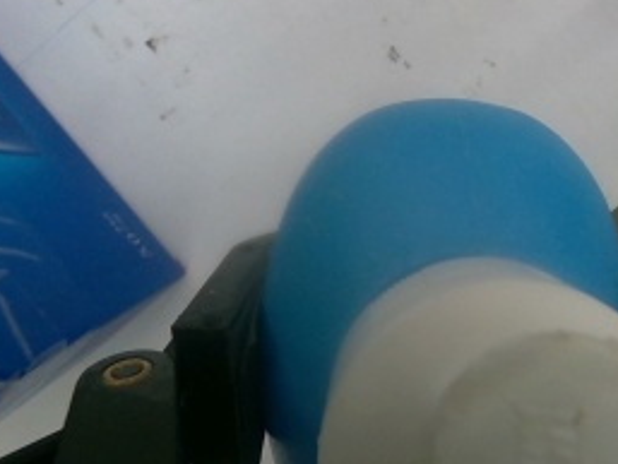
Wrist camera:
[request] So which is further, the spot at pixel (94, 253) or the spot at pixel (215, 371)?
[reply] The spot at pixel (94, 253).
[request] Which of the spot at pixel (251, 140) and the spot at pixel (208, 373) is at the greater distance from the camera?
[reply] The spot at pixel (251, 140).
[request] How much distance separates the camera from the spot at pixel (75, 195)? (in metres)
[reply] 0.292 m.
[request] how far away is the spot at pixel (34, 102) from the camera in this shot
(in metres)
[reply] 0.326 m.
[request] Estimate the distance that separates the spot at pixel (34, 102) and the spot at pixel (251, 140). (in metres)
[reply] 0.125 m.
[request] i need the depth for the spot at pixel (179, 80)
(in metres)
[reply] 0.326 m.
